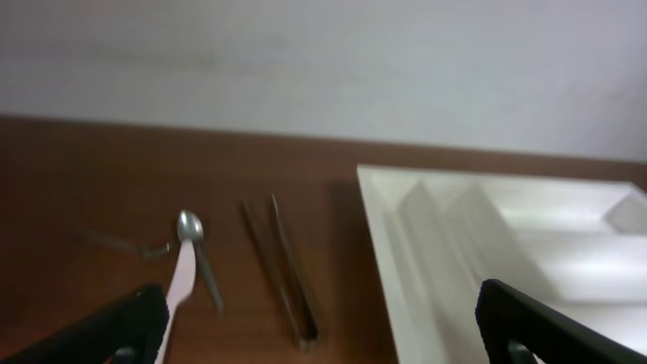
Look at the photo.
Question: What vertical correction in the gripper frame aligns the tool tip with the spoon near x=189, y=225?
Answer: down by 5.6 inches

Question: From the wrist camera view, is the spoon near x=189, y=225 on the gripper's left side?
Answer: yes

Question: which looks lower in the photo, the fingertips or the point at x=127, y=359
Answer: the point at x=127, y=359

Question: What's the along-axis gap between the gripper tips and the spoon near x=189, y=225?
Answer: 9.9 inches

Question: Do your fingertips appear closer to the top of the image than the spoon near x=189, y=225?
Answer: no

